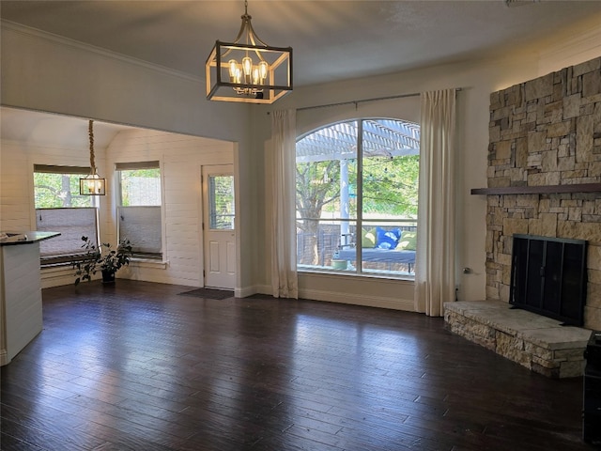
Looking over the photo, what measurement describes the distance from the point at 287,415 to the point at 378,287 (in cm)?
322

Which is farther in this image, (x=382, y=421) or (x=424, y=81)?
(x=424, y=81)

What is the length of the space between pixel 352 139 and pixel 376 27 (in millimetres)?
2165

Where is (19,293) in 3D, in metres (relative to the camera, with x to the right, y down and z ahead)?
(-2.79, 0.68, 4.27)

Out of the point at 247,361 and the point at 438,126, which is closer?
the point at 247,361

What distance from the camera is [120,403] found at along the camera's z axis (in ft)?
10.3

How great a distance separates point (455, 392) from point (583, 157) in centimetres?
251

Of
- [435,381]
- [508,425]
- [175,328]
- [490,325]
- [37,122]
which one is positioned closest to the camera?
[508,425]

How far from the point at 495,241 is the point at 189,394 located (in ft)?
12.4

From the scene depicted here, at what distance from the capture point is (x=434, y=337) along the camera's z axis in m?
4.55

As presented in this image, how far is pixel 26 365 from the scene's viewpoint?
3877mm

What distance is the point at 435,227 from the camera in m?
5.34

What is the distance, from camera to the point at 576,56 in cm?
436

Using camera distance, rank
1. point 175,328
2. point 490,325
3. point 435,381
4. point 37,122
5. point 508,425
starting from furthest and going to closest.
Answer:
point 37,122 > point 175,328 > point 490,325 > point 435,381 > point 508,425

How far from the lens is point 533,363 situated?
143 inches

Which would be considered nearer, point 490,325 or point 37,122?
point 490,325

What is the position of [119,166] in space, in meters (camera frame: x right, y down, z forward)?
(-3.50, -1.14, 8.35)

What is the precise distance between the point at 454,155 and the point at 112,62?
13.3 ft

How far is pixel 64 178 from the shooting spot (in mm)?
7840

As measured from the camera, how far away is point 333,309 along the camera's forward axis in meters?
5.79

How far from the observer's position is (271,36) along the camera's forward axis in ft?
13.7

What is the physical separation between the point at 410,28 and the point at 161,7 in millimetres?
2238

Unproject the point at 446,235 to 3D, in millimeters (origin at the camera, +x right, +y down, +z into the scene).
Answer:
(1794, 121, 5293)
